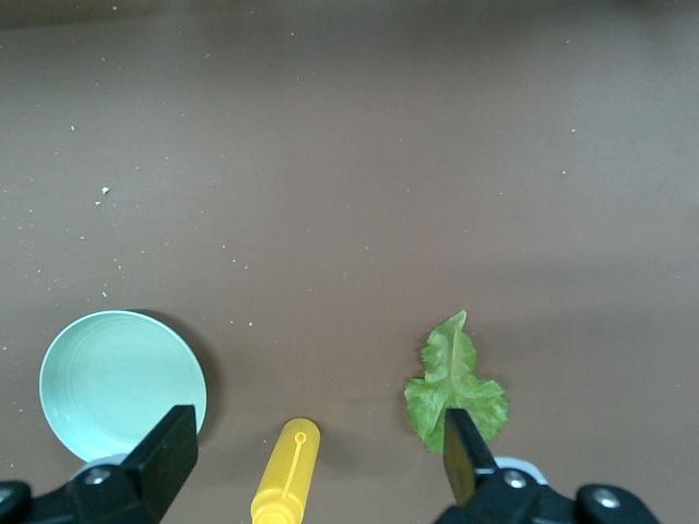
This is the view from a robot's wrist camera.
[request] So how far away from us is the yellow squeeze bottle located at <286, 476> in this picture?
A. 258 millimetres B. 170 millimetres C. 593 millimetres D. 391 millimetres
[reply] D.
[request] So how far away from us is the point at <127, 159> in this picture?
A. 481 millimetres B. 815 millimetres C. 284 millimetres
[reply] A.
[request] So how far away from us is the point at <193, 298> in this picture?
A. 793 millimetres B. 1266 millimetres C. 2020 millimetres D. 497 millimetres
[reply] D.
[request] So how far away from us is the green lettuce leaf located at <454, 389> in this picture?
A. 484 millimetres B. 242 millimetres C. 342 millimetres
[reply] A.
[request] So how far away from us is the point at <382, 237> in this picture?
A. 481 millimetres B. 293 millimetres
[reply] A.
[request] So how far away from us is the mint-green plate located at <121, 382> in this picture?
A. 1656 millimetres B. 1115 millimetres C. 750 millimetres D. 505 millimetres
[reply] D.
